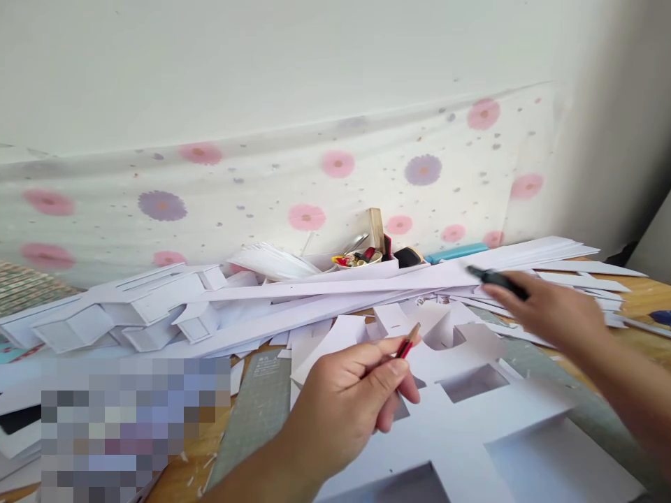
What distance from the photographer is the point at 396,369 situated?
16.0 cm

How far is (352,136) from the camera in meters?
0.470

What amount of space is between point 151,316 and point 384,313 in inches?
14.99

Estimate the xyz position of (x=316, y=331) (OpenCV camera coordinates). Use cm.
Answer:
(-3.3, 20.1, 42.6)

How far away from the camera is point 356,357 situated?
0.164 meters

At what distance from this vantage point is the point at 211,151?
1.535ft

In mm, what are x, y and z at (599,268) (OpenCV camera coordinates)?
(609, 51, 432)

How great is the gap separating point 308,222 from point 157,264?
0.417m

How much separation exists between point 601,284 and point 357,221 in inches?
22.05

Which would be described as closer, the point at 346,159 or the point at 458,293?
the point at 458,293

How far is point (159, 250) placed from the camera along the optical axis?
620mm

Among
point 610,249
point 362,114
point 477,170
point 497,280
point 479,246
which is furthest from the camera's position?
point 610,249

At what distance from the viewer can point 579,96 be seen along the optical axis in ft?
1.369

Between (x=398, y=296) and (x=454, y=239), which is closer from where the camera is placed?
(x=398, y=296)

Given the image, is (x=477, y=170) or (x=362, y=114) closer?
(x=362, y=114)

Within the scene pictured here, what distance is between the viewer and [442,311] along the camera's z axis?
33.3 centimetres

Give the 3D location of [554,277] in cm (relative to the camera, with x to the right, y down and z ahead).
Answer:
(48.9, 7.8, 43.0)

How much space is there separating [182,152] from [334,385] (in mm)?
583

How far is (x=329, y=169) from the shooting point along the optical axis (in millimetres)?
504

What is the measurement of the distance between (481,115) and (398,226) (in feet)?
1.226

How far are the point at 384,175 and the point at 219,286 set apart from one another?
0.506m

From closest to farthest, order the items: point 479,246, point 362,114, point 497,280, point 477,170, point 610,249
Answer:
point 497,280 → point 362,114 → point 477,170 → point 479,246 → point 610,249

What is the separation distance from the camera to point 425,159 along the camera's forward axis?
0.496 m
